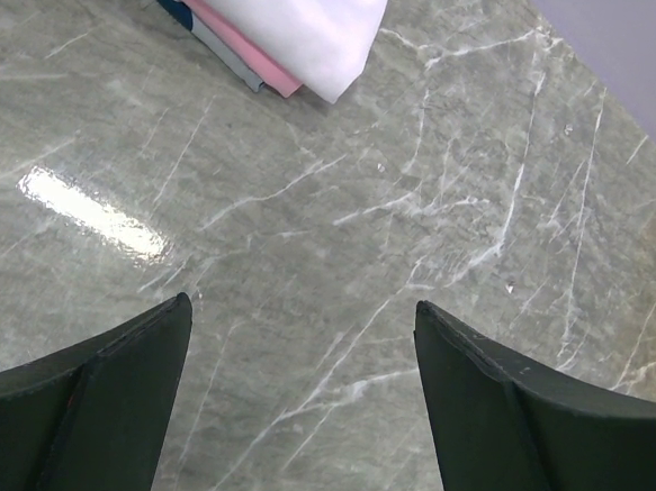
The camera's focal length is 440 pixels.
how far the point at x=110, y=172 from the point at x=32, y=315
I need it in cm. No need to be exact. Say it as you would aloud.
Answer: ten centimetres
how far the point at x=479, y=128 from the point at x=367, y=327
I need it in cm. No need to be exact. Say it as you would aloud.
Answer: twenty-two centimetres
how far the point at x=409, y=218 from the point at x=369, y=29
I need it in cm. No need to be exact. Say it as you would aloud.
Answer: fifteen centimetres
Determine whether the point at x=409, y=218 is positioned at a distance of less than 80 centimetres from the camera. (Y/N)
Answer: Y
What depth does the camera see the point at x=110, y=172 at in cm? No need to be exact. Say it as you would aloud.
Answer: twenty-eight centimetres
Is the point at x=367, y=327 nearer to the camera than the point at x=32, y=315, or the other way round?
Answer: the point at x=32, y=315
